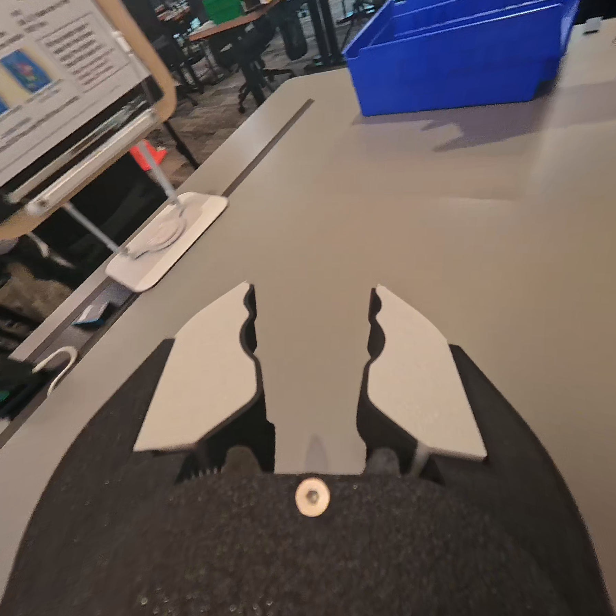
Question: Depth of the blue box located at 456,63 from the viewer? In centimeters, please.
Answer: Roughly 37.8 cm

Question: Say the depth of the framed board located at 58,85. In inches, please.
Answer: Roughly 13.2 in

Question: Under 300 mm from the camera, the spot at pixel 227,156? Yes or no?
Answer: No

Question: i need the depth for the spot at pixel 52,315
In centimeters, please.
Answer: Roughly 50.6 cm

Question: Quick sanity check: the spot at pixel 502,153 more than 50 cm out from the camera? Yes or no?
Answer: No

